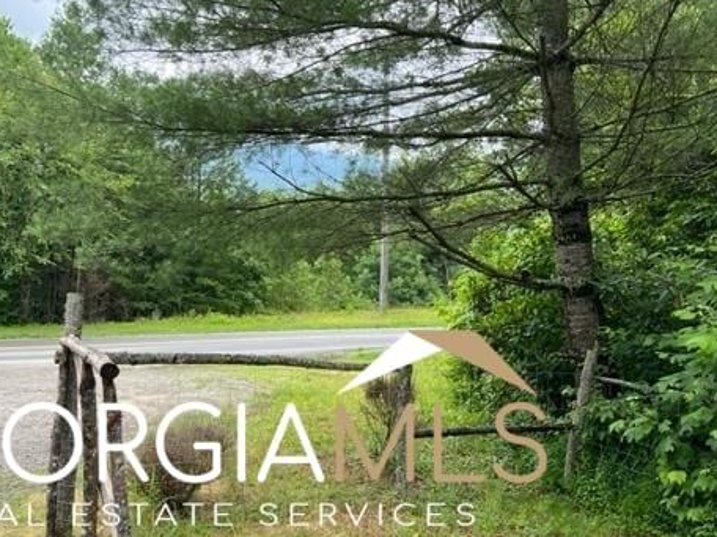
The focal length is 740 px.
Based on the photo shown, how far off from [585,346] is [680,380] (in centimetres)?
104

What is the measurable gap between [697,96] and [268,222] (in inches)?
101

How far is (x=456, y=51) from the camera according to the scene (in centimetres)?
421

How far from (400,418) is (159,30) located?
261 cm

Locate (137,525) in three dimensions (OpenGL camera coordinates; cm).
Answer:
(-117, -135, -387)

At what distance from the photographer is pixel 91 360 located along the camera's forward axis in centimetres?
308

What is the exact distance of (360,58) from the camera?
4.15 meters

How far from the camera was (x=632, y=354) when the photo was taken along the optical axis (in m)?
4.63

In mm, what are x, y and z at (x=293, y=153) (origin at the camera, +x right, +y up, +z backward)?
(-376, 665, -4214)

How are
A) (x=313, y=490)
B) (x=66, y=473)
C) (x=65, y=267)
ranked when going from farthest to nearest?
1. (x=65, y=267)
2. (x=313, y=490)
3. (x=66, y=473)

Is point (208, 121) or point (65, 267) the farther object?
point (65, 267)

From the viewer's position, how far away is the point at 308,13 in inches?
144

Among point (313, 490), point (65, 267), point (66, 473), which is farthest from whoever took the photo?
point (65, 267)

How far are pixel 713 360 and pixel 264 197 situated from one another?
8.20 ft

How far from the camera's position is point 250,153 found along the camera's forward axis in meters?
4.19

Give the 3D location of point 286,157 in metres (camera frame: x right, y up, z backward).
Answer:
(-0.41, 0.64, -4.21)

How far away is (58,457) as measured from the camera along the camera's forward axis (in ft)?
12.0

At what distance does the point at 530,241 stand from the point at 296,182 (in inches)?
89.2

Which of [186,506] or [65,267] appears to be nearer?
[186,506]

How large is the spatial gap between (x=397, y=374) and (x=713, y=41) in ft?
8.37

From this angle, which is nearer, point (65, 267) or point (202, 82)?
point (202, 82)

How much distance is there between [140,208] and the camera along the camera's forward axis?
425 centimetres

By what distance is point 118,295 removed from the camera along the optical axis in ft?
57.1
